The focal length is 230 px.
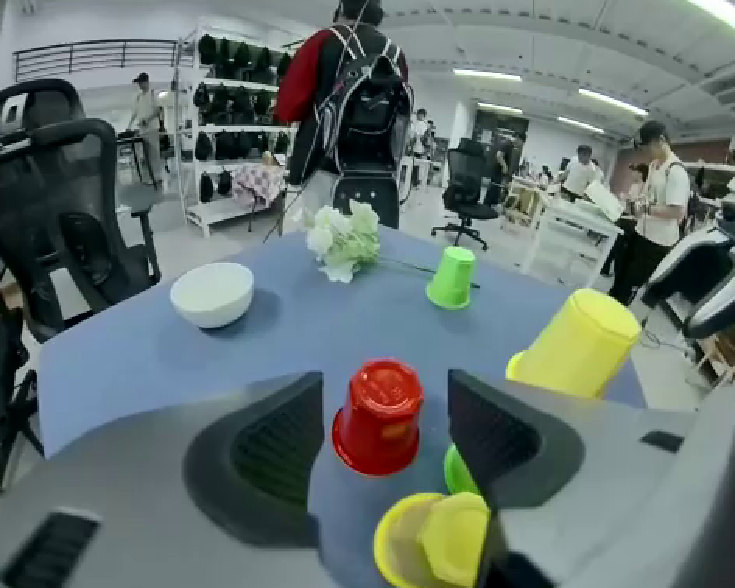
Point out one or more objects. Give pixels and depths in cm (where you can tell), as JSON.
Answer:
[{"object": "backpack", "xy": [349, 98]}, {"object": "red cup", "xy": [382, 417], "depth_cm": 13.8}]

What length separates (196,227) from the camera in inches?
85.16

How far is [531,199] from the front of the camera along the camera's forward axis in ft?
9.798

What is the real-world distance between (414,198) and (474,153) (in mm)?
1630

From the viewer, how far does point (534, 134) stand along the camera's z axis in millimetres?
3760

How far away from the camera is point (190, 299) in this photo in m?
0.247

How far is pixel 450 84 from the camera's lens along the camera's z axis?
12.402ft

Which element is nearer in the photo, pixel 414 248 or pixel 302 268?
pixel 302 268

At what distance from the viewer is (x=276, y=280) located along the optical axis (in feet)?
1.196

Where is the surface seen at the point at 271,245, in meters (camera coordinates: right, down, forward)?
(-0.195, -0.096, 0.452)

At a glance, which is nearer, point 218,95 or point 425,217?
point 218,95

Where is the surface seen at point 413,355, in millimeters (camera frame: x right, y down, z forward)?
(53, 73, 273)

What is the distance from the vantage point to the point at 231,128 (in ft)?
5.567

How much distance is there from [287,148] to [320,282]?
2638mm

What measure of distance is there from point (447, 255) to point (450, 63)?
203.31 inches

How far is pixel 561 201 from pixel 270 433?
2089 mm

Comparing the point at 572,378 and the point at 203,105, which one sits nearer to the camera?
the point at 572,378

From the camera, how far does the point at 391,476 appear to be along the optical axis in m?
0.168
